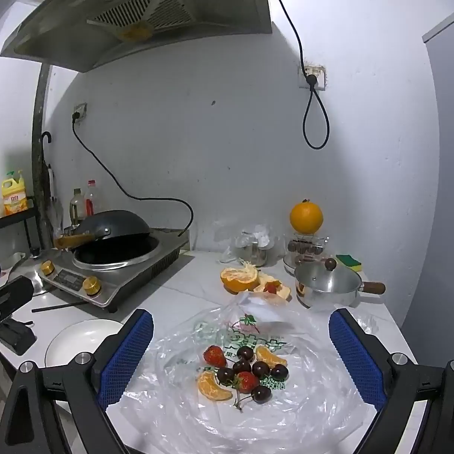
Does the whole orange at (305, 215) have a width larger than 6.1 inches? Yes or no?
No
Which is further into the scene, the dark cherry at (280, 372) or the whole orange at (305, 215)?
The whole orange
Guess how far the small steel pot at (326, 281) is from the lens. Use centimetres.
50.7 centimetres
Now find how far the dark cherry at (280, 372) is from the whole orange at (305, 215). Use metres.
0.414 metres
